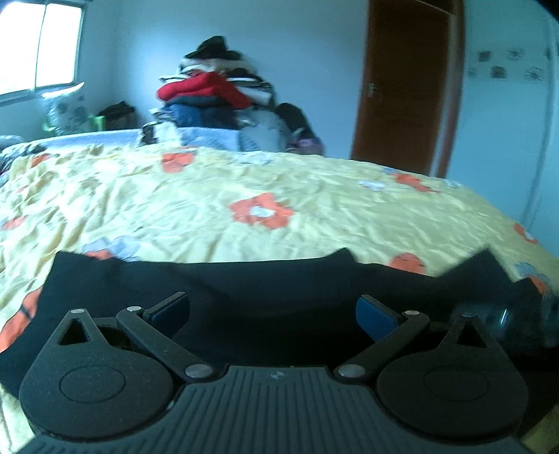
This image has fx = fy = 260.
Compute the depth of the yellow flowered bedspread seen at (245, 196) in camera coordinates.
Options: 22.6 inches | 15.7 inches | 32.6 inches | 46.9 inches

15.7 inches

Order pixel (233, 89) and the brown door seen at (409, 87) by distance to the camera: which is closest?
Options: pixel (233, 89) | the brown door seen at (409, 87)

pixel (233, 89)

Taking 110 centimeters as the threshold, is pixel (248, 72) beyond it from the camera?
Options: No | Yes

Yes

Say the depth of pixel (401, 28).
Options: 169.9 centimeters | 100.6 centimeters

169.9 centimeters

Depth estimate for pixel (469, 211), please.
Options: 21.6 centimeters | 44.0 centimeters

44.0 centimeters

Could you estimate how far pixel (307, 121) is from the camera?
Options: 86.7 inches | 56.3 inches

86.7 inches

